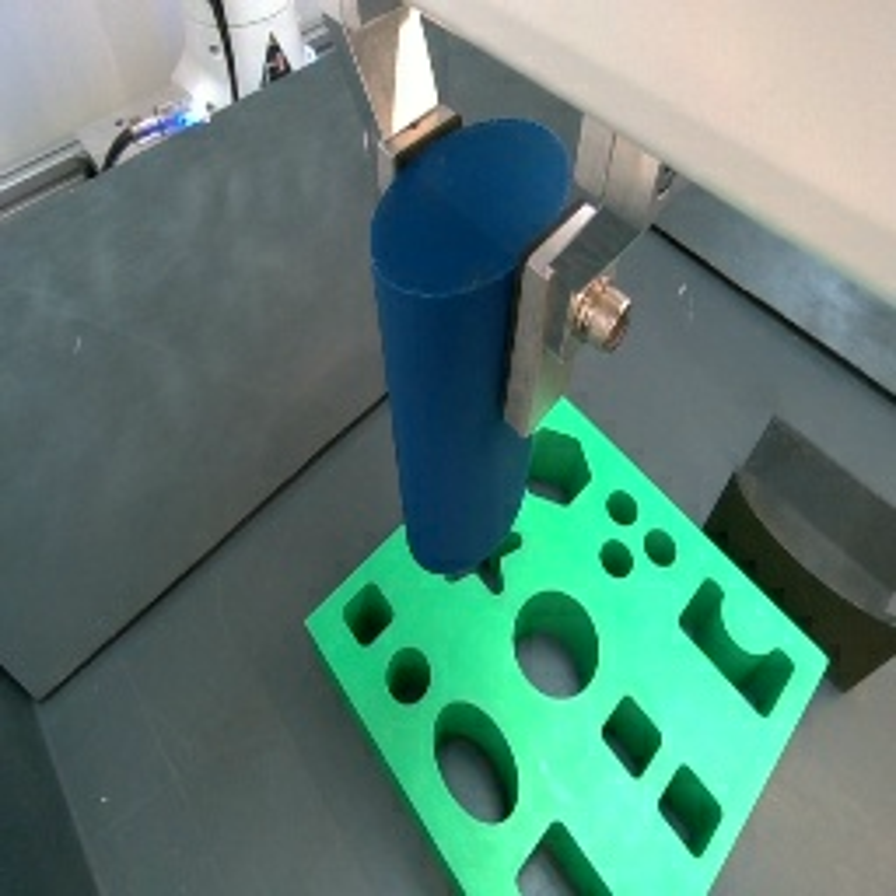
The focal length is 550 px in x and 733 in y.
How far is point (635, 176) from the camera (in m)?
0.102
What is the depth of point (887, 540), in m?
0.390
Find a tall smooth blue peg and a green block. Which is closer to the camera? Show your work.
Tall smooth blue peg: pixel (456, 351), depth ≈ 12.3 cm
Green block: pixel (579, 719), depth ≈ 31.3 cm
Depths: 12.3 < 31.3
Closer to the camera: tall smooth blue peg
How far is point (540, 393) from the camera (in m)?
0.130
